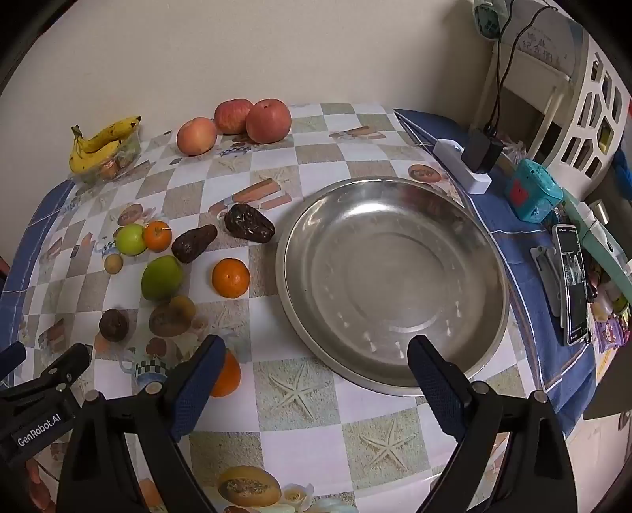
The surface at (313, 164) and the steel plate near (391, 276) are 18.3 centimeters apart.
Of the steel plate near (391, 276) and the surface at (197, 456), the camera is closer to the surface at (197, 456).
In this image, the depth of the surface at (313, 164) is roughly 30.4 centimeters.
